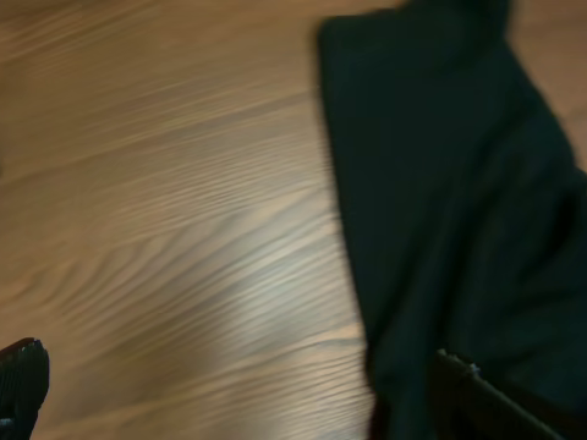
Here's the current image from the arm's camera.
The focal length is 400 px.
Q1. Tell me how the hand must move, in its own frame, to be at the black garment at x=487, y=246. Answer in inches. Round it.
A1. right 9, down 4, forward 9

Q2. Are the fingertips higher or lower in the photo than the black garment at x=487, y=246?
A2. lower

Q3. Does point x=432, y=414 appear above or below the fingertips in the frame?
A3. below

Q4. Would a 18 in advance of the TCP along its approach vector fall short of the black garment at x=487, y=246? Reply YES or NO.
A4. NO

